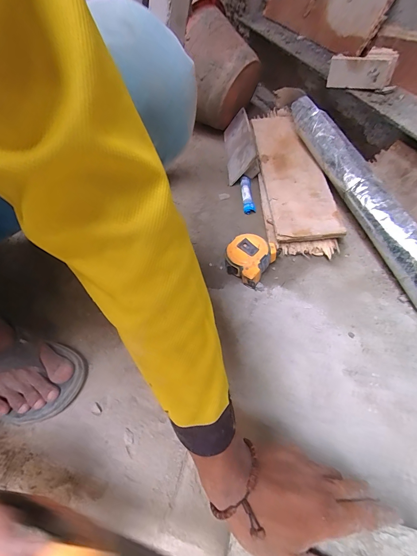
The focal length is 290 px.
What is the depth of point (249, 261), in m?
0.480
